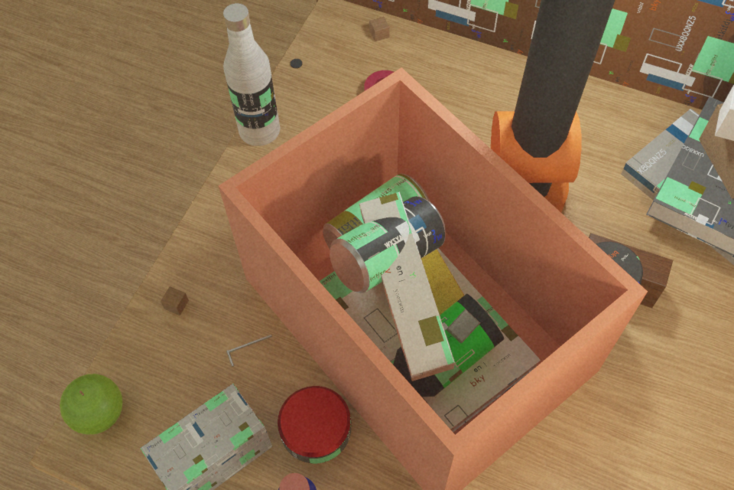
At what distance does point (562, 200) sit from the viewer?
1.122 metres

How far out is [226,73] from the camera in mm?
1100

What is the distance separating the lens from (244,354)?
1.058m

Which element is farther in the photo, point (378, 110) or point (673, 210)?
point (673, 210)

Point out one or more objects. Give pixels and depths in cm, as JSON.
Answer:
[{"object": "bottle", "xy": [249, 80], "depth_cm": 109.4}, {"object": "can", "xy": [314, 424], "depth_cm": 97.6}]

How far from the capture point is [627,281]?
85.5 cm

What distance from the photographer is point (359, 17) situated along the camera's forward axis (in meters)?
1.335

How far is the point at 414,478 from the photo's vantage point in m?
0.975

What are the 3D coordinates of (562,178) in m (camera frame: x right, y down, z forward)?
(0.242, -0.083, 1.050)

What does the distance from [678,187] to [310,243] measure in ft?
1.586

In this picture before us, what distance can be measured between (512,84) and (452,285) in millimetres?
386

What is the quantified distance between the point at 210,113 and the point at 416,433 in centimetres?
169.7

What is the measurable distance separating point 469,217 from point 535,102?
17.6 cm

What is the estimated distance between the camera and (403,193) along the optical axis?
100.5 centimetres

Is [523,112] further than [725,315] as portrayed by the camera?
No

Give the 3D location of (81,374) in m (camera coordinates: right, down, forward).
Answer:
(-0.671, 0.304, 1.994)

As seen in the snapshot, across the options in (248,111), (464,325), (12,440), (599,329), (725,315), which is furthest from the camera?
(12,440)

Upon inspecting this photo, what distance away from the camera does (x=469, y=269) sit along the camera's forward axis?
1.109m
